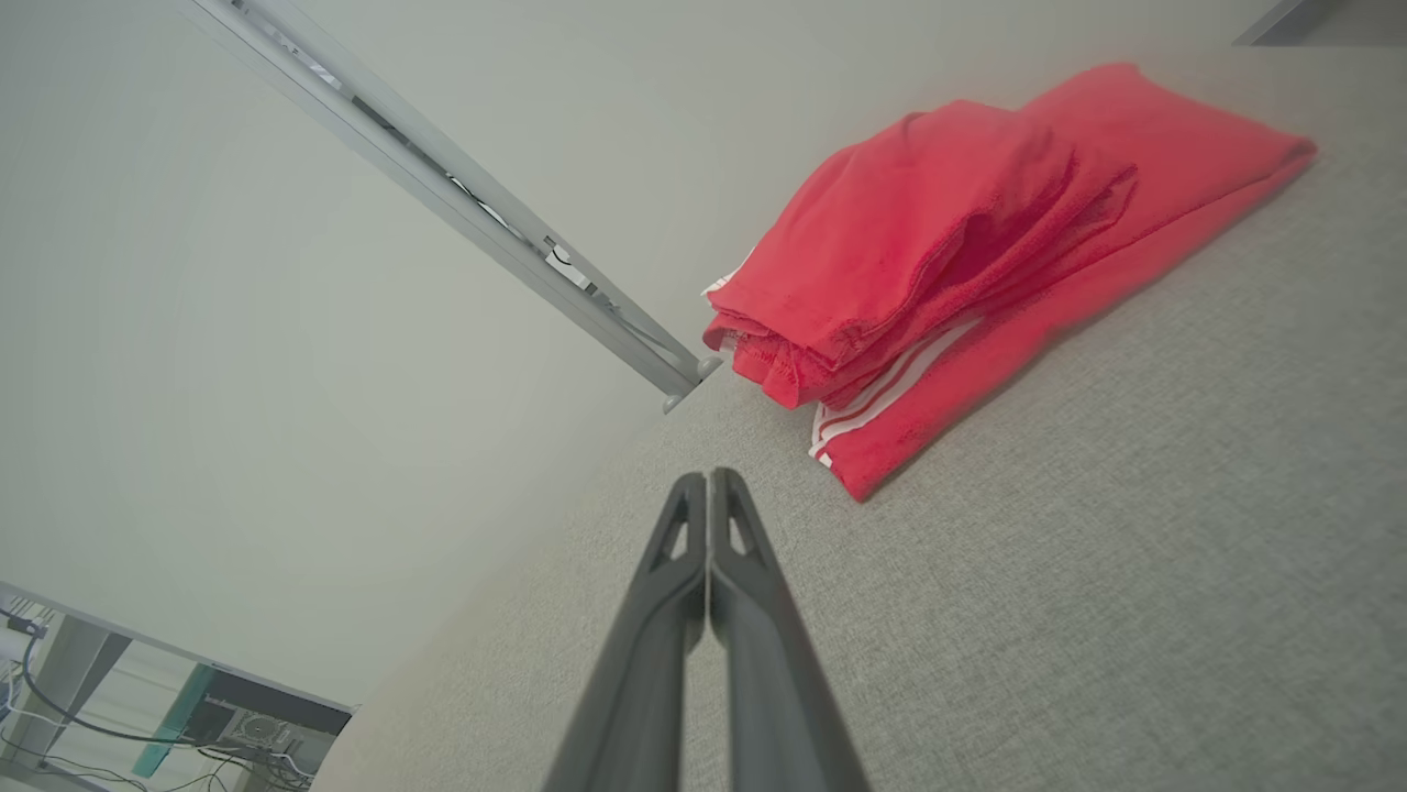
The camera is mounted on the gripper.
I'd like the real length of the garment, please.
about 22.6 centimeters

